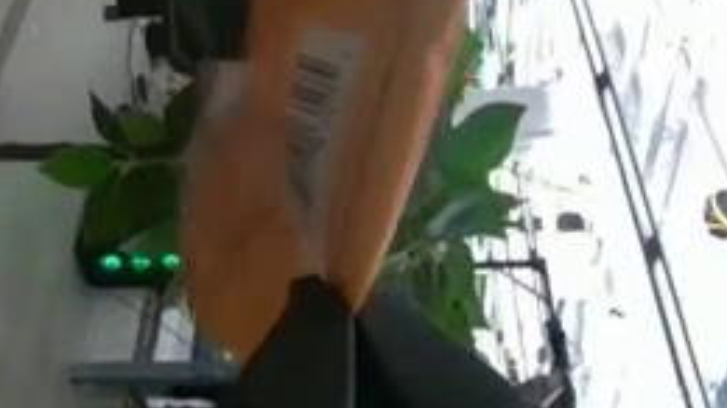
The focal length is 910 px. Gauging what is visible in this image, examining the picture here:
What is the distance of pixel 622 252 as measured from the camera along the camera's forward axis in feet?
13.619

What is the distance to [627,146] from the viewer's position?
13.860 feet

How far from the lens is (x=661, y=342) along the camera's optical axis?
4.049 m

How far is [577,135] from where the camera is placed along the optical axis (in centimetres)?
428.0

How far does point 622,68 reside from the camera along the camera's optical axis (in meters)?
4.305

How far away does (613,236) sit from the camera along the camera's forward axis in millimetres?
4169

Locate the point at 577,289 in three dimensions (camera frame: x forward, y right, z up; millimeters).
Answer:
(4140, 911, -368)

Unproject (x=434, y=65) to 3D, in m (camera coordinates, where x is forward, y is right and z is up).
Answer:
(0.108, 0.008, 0.016)

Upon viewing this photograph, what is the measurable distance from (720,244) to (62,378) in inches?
107.36

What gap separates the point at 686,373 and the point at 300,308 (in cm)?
418.0

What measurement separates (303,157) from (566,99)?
430.9 centimetres

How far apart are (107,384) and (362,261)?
338.0cm

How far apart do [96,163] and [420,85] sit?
0.998 feet

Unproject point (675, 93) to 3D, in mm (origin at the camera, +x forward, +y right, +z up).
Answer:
(4199, 1345, 488)

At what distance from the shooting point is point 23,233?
2728 mm

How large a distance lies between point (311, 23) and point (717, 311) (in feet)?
13.785

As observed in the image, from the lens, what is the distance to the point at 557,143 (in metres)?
4.285

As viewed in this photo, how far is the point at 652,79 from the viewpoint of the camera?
4.250 meters
